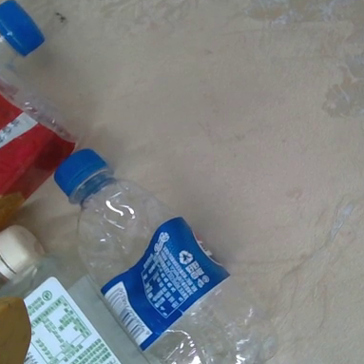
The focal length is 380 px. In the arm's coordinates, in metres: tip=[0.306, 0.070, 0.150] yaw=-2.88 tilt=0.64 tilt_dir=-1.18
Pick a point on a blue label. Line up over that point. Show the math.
Blue label: pixel (166, 288)
Where the gripper would land: (234, 278)
Gap right in the image ~ -0.032 m
Gap up in the image ~ -0.004 m
Image right, in the arm's axes = (cos(yaw), sin(yaw)) = (cos(-2.88), sin(-2.88)) = (-0.966, -0.259)
Image up, in the arm's axes = (-sin(yaw), cos(yaw)) = (0.259, -0.966)
Move = gap right * image right + gap up * image up = -0.032 * (-0.966, -0.259) + (-0.004) * (0.259, -0.966) = (0.030, 0.012) m
Target = tip + move = (0.306, 0.070) + (0.030, 0.012) = (0.336, 0.082) m
Distance to move = sqrt(0.030**2 + 0.012**2) = 0.032 m
Lined up already (within 0.02 m)? 0.032 >= 0.02, so no
